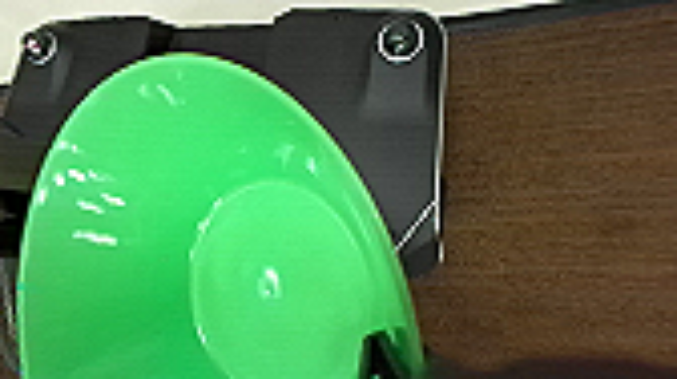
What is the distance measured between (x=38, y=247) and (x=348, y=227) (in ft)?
0.480

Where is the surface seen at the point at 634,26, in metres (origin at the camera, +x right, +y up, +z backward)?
(0.525, 0.289, -0.642)

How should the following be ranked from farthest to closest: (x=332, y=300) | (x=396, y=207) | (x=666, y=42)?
(x=666, y=42) → (x=396, y=207) → (x=332, y=300)

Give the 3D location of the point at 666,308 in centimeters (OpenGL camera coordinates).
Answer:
(54.4, -19.7, -60.0)

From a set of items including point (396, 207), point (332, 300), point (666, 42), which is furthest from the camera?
point (666, 42)

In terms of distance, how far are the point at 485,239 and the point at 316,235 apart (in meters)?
0.573

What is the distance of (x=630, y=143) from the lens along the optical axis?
60.3 cm

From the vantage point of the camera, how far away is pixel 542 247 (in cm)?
62.5

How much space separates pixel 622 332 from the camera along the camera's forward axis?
2.034 ft

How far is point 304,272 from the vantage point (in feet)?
0.555

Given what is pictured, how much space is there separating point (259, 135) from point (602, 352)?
29.70 inches

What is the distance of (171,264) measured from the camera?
0.618 feet

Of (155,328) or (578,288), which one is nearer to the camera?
(155,328)

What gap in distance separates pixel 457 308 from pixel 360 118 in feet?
1.438

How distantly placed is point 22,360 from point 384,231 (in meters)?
0.176

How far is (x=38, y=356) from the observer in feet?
0.545

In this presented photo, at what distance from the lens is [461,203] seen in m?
0.655

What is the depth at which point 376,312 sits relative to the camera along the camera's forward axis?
0.136 metres

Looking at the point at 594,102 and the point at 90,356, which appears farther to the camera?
the point at 594,102

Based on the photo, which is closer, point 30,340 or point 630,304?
point 30,340

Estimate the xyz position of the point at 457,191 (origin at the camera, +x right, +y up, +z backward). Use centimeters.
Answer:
(21.6, -0.4, -65.6)

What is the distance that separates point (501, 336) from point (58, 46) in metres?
0.873

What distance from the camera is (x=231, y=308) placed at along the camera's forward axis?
18.1cm
